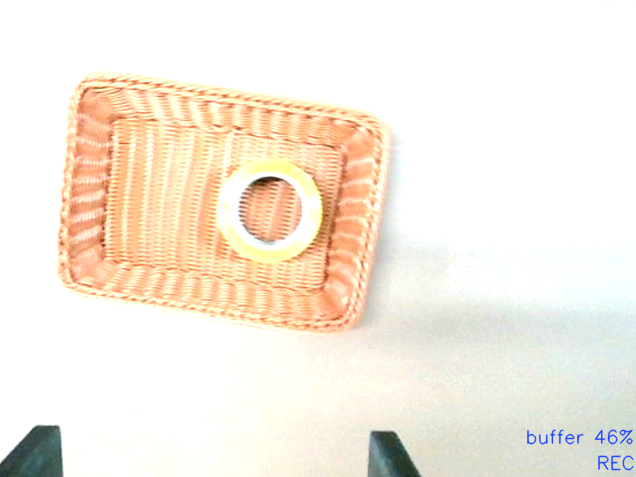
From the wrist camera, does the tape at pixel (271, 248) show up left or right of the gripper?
right

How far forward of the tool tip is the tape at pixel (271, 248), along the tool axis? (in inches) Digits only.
16.6

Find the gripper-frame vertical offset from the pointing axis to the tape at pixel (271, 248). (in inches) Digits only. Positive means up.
+1.6

